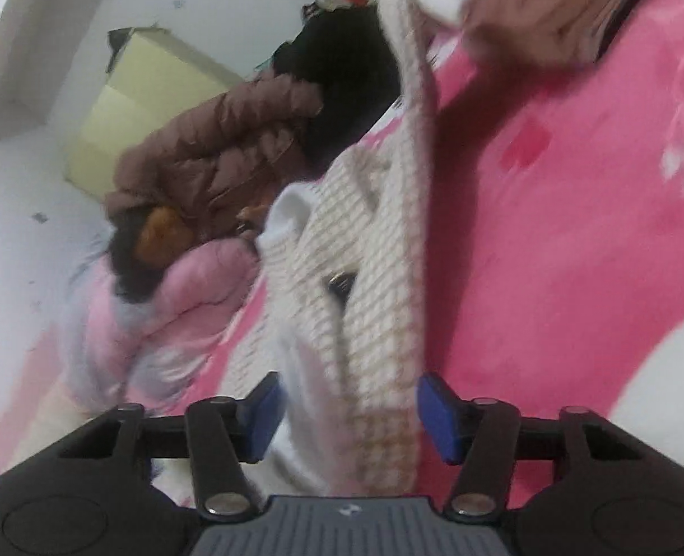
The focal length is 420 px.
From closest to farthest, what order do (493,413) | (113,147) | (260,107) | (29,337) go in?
(493,413) → (260,107) → (29,337) → (113,147)

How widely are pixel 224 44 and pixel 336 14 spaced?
1.868m

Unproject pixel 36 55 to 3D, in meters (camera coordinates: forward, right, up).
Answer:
(2.074, -2.176, 1.601)

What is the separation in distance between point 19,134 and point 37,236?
1.019m

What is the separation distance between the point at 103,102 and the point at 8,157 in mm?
800

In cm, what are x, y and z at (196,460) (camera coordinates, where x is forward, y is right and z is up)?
(6.8, -2.7, -3.3)

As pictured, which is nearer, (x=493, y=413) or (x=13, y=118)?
(x=493, y=413)

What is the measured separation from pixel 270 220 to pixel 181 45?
2.138 metres

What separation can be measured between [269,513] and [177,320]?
94.6 cm

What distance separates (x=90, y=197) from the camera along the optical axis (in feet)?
7.624

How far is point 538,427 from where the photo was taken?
0.272 ft

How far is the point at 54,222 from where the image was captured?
1996 millimetres

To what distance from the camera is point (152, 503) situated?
5.4 centimetres

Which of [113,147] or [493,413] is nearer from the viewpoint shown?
[493,413]

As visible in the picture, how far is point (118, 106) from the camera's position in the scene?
2.019 metres

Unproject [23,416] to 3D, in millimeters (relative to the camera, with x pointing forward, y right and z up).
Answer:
(1214, -1243, -525)

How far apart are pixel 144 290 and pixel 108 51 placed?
2240mm

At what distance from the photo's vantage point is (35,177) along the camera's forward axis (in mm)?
2073

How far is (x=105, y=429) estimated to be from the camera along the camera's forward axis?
78mm

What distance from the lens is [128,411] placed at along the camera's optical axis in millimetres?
84

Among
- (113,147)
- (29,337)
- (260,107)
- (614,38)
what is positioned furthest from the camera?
(113,147)

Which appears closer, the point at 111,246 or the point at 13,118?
the point at 111,246

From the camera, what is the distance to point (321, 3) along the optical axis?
193.4 cm
